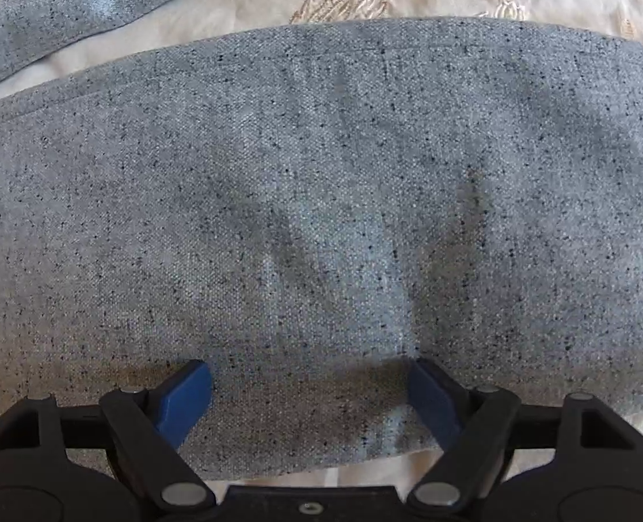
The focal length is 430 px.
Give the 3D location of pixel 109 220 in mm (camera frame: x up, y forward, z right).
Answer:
(18, 168, -91)

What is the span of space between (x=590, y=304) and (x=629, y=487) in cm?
10.1

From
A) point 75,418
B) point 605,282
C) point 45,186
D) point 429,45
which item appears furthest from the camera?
point 45,186

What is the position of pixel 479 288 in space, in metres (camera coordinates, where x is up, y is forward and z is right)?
(-0.009, 0.144, 0.056)

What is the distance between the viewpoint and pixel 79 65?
0.188 metres

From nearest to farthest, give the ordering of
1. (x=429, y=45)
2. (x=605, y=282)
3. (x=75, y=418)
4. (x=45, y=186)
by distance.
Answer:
(x=75, y=418), (x=605, y=282), (x=429, y=45), (x=45, y=186)

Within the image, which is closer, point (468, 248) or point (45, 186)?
point (468, 248)

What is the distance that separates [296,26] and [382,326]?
131 millimetres

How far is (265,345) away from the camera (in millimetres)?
150

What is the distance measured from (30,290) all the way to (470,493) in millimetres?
193

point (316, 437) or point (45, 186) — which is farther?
point (45, 186)

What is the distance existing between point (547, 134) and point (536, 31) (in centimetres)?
5.2

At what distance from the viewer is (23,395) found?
0.152 metres

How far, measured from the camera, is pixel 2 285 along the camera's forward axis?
0.169 meters

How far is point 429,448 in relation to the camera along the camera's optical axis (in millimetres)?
143

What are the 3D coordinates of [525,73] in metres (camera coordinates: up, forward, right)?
(0.076, 0.149, 0.082)

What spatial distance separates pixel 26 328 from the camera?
6.35 inches

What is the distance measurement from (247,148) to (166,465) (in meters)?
0.126

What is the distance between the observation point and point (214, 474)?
0.488ft

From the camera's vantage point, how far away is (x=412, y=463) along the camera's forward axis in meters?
0.144

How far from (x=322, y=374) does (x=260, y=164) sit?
8.2cm

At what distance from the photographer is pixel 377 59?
0.161m

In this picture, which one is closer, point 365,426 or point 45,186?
point 365,426
